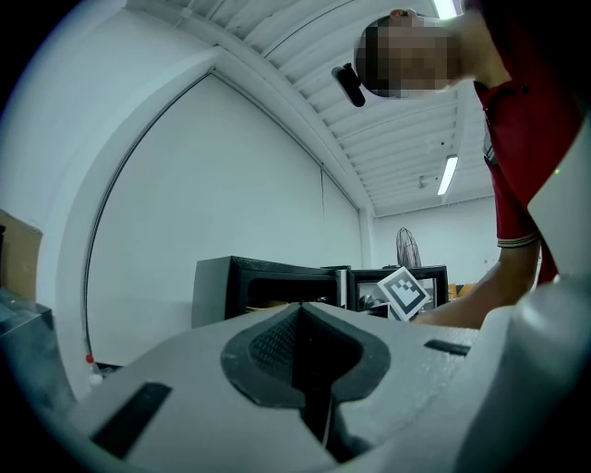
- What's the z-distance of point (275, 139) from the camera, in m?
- 1.3 metres
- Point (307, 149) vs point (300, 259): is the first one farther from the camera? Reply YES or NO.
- YES
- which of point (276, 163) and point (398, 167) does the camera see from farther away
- point (398, 167)
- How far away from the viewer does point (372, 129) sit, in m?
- 1.6 metres
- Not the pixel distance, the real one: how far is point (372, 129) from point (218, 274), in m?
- 2.4 metres
